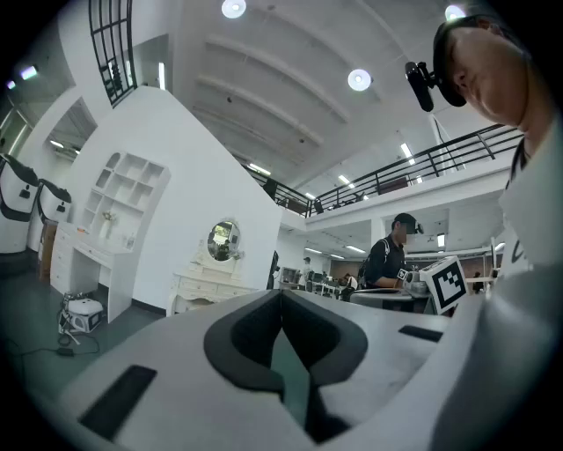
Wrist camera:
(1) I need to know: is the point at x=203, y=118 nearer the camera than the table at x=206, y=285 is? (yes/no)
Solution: no
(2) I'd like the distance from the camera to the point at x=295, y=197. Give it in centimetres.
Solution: About 472.1 cm.
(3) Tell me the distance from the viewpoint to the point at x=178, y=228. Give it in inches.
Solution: It's roughly 62.0 in from the lens.
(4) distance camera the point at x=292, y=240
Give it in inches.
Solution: Its depth is about 217.0 in.
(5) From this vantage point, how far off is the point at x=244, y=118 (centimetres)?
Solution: Around 438.5 cm.
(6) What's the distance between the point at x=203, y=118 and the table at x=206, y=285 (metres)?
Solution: About 6.191 m.
